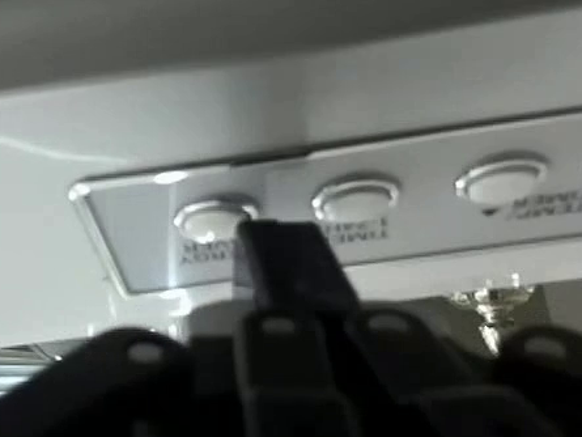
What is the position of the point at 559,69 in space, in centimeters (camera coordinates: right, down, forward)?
(4.0, -2.3, 15.6)

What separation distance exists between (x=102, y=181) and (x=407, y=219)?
0.198 ft

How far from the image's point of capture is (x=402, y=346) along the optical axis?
0.128 metres

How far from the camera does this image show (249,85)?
0.487 feet

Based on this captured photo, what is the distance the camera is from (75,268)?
0.193 meters

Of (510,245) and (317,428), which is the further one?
(510,245)

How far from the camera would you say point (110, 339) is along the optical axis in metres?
0.122

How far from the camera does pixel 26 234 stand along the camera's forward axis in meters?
0.179

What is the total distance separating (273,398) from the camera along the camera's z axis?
0.349ft

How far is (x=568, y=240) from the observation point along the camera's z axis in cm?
20.8

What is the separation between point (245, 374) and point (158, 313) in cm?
10.4

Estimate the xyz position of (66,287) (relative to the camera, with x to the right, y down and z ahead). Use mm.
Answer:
(-48, 15, 200)

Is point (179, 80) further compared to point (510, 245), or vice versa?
point (510, 245)

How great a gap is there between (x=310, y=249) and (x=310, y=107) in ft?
0.074

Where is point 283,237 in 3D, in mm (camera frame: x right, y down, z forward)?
(-2, 3, 161)

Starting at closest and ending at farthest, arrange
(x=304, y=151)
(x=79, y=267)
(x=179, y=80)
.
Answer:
(x=179, y=80) → (x=304, y=151) → (x=79, y=267)

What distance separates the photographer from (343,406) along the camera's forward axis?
0.106 metres

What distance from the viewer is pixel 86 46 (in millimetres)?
143

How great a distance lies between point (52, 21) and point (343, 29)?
4.4cm

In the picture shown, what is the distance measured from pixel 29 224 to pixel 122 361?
0.068m

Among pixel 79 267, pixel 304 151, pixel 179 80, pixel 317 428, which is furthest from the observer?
pixel 79 267

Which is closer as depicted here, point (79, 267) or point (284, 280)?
point (284, 280)

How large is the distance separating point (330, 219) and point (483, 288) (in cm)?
5.6
